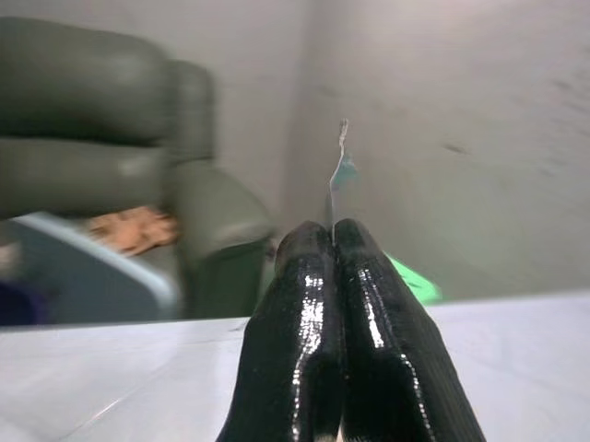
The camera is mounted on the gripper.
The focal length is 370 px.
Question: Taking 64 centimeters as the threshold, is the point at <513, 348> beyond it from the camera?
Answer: Nope

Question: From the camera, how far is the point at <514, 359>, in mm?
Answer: 367

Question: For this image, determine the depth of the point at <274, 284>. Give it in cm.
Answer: 7.1

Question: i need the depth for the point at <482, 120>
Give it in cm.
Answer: 79.6

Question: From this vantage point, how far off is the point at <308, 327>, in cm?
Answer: 6.0

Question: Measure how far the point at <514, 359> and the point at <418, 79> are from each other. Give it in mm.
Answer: 716

